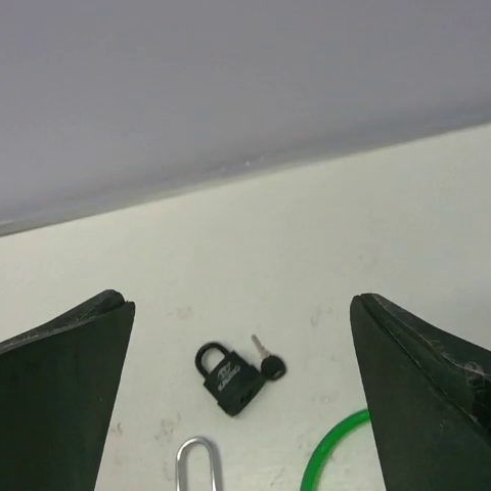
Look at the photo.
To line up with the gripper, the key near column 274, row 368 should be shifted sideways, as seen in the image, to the left.
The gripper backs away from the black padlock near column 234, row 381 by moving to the right.
